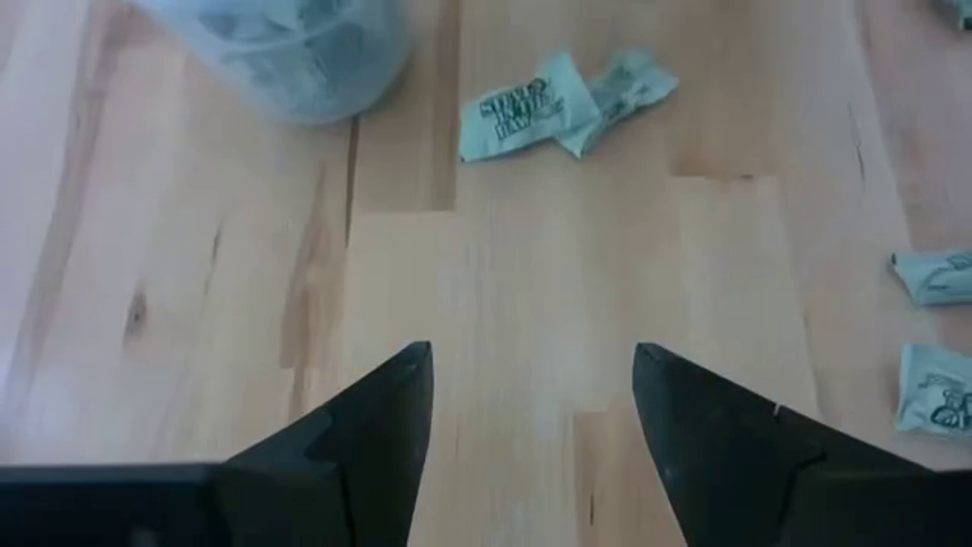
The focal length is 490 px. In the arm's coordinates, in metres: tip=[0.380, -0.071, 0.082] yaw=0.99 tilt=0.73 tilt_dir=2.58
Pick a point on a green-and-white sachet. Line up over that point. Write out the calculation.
Green-and-white sachet: pixel (933, 272)
Where the gripper would land: (523, 409)
Offset right in the picture ≈ 0.151 m
Offset up in the picture ≈ 0.045 m
Picture right, in the arm's axes = (cos(yaw), sin(yaw)) = (cos(0.99), sin(0.99)) = (0.549, 0.836)
Picture up, in the arm's axes = (-sin(yaw), cos(yaw)) = (-0.836, 0.549)
Move = offset right × picture right + offset up × picture up = 0.151 × (0.549, 0.836) + 0.045 × (-0.836, 0.549) = (0.045, 0.151) m
New position = tip + move = (0.380, -0.071) + (0.045, 0.151) = (0.425, 0.080) m
Length of the move = √(0.045² + 0.151²) = 0.158 m
Lined up to begin with (within 0.02 m)? 0.158 ≥ 0.02, so no
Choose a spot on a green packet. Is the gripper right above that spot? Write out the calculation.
Green packet: pixel (524, 113)
Where the gripper would land: (523, 409)
Offset right in the picture ≈ 0.003 m
Offset up in the picture ≈ 0.116 m
Picture right, in the arm's axes = (cos(yaw), sin(yaw)) = (cos(0.99), sin(0.99)) = (0.549, 0.836)
Picture up, in the arm's axes = (-sin(yaw), cos(yaw)) = (-0.836, 0.549)
Move = offset right × picture right + offset up × picture up = 0.003 × (0.549, 0.836) + 0.116 × (-0.836, 0.549) = (-0.095, 0.066) m
New position = tip + move = (0.380, -0.071) + (-0.095, 0.066) = (0.285, -0.005) m
Length of the move = √((-0.095)² + 0.066²) = 0.116 m
Lined up (within 0.02 m)? 0.116 ≥ 0.02, so no
